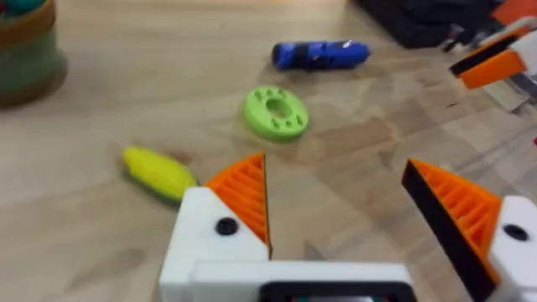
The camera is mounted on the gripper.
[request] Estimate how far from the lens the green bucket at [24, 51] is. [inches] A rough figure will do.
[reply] About 10 inches
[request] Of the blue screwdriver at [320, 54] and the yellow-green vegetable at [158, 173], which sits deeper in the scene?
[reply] The blue screwdriver
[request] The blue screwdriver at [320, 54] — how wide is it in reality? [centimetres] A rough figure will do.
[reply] About 5 centimetres
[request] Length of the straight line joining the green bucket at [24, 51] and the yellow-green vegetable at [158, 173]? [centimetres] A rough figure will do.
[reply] About 15 centimetres
